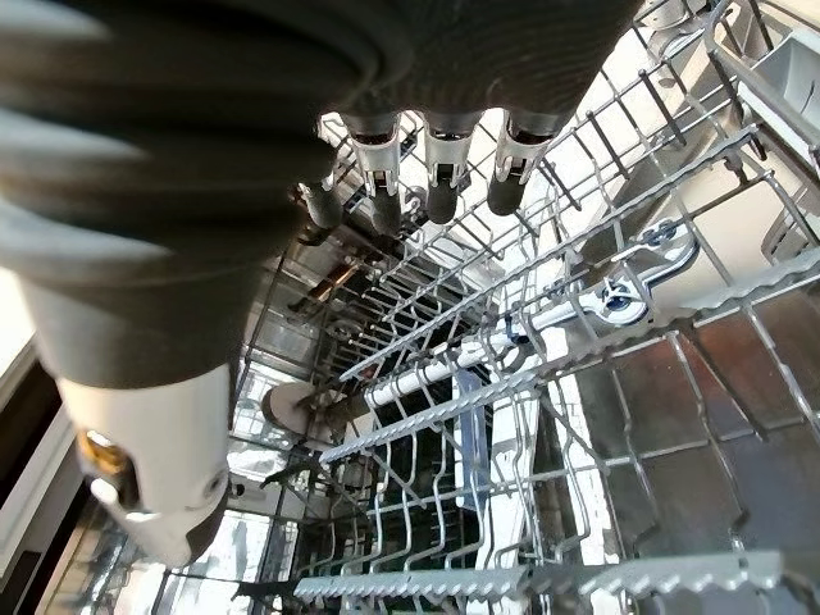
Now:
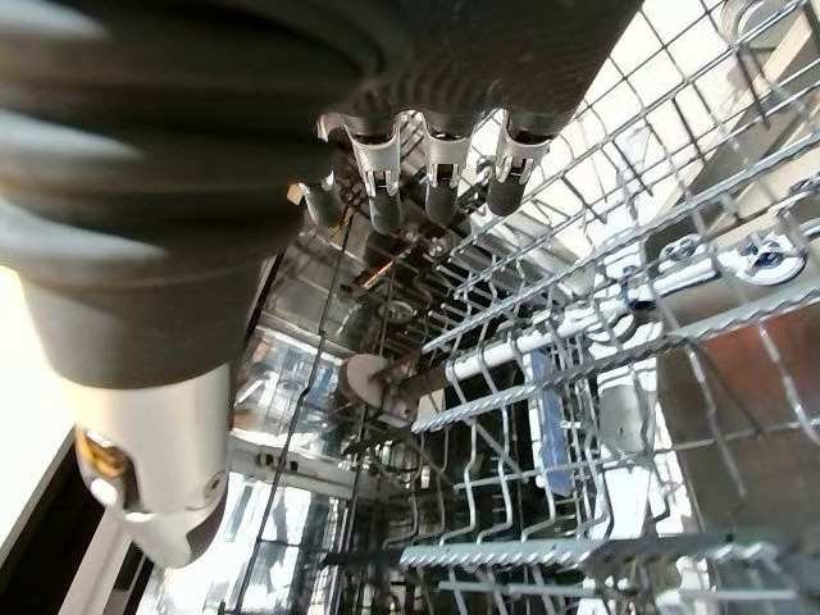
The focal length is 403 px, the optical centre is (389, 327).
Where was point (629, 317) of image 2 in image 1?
[515, 349]
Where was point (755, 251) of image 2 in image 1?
[607, 295]
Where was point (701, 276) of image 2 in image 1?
[566, 315]
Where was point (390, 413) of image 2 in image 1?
[315, 439]
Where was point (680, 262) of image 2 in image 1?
[553, 300]
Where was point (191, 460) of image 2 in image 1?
on the gripper
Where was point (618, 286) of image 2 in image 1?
[504, 320]
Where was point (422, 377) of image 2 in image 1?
[345, 403]
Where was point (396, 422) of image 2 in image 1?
[322, 447]
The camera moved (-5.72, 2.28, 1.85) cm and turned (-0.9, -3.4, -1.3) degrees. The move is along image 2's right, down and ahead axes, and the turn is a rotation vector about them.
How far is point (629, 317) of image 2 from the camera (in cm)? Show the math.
Match in image 1: (515, 349)
Lens distortion: small
With the camera's turn undone = (515, 349) rotated by (0.9, 3.4, 1.3) degrees = (541, 346)
Shift in x = 541 - 629 = -88 px
Pixels from centre = 541 - 389 = 152 px
Depth = (focal length × move right - pixels from centre × move ahead) / shift = (403 × (-5.72) - 152 × 1.85) / (-88) = (-2305.16 - 281.2) / (-88) = -2586.36 / (-88) = 29.4 cm
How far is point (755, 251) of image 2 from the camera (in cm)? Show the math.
Match in image 1: (607, 295)
Lens distortion: small
With the camera's turn undone = (607, 295) rotated by (0.9, 3.4, 1.3) degrees = (640, 293)
Shift in x = 640 - 755 = -115 px
Pixels from centre = 640 - 389 = 251 px
Depth = (focal length × move right - pixels from centre × move ahead) / shift = (403 × (-5.72) - 251 × 1.85) / (-115) = (-2305.16 - 464.35) / (-115) = -2769.51 / (-115) = 24.1 cm
